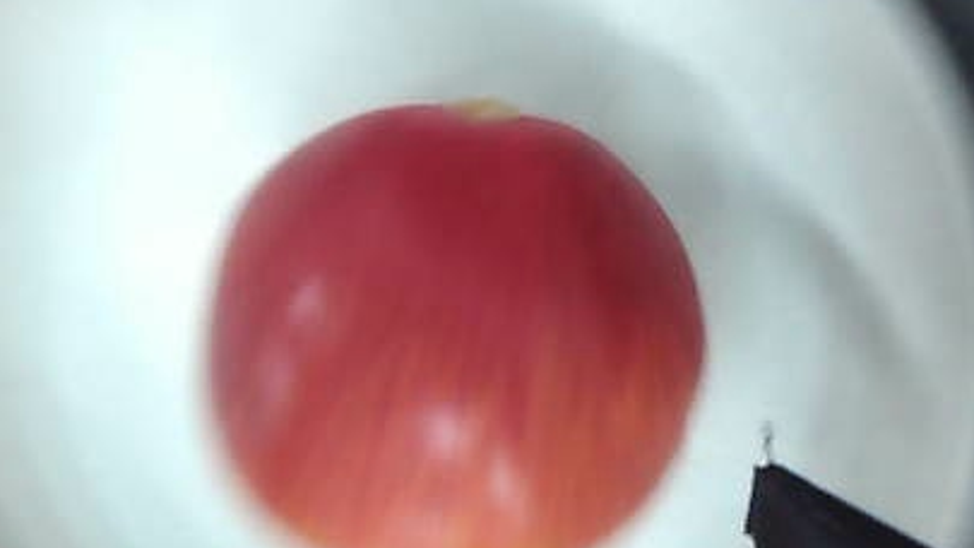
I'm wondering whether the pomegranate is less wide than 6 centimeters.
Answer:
no
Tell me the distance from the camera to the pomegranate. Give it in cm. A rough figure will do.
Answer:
14
